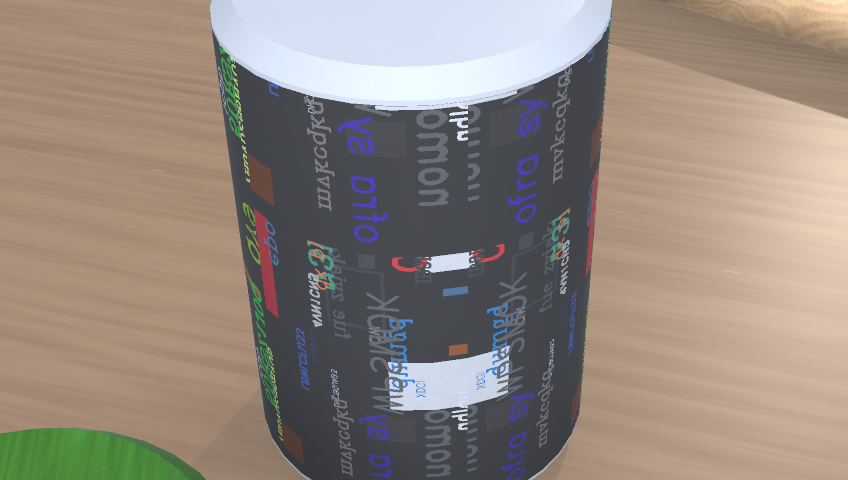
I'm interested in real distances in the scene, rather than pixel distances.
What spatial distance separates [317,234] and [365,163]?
0.80 inches

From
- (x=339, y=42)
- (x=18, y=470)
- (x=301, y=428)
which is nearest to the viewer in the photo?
(x=339, y=42)

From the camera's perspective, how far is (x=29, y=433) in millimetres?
246

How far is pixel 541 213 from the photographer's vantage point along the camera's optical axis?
9.05 inches

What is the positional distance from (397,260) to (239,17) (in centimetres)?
5.1

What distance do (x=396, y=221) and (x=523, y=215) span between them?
24 millimetres

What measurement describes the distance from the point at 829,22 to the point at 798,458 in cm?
18.0

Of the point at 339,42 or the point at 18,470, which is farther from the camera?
the point at 18,470

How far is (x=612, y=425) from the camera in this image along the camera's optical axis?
0.293 m

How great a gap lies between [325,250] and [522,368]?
4.9cm

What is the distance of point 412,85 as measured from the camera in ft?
0.676

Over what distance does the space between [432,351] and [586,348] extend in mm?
83

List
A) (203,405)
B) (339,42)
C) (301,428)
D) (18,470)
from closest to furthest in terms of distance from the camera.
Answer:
(339,42) → (18,470) → (301,428) → (203,405)

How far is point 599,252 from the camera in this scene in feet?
1.126

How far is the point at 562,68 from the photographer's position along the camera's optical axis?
0.702 feet

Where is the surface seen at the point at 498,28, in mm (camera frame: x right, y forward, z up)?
(13, 216, 36)

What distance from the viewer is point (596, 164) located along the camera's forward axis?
0.244m

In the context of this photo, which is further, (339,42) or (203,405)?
(203,405)

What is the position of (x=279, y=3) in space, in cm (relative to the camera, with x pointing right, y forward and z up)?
(-2.6, 22.5, 4.2)

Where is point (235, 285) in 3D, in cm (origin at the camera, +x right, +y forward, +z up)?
(-5.0, 33.5, -1.2)

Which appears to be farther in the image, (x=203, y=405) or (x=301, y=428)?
(x=203, y=405)

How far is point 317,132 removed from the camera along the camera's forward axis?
0.700 ft

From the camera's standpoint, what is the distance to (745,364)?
308 mm
